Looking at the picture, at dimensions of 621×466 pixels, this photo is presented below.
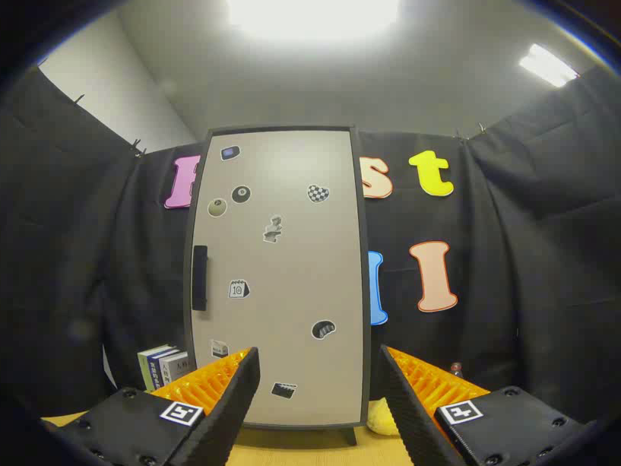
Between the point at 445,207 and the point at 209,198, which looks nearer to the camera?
the point at 209,198

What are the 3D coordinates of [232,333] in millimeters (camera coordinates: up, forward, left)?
(-230, 452, 161)

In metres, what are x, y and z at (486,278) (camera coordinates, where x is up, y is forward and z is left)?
(-0.185, 0.765, -0.668)

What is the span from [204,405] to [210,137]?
67.9 centimetres

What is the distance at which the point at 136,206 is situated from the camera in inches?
40.37

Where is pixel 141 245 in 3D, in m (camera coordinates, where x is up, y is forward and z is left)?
(-0.048, 0.938, 0.762)

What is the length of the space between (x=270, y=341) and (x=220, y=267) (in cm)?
20.0

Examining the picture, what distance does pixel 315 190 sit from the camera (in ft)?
1.73

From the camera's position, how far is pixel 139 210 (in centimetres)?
101.5

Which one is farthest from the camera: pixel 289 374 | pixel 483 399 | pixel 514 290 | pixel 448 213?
pixel 448 213

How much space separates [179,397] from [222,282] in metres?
0.42

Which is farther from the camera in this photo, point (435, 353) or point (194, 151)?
point (194, 151)

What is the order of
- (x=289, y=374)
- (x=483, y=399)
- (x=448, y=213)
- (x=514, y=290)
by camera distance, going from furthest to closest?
(x=448, y=213) → (x=514, y=290) → (x=289, y=374) → (x=483, y=399)

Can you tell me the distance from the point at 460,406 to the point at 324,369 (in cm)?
44.2

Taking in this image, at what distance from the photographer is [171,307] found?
32.97 inches

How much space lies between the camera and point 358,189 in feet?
1.72

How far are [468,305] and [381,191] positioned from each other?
2.124 feet

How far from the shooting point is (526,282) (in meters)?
0.61

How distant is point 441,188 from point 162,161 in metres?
1.41

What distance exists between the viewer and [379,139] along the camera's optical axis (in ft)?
3.63

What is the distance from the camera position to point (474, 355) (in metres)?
0.70

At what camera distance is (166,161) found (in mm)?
1150

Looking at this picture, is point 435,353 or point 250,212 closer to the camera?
point 250,212
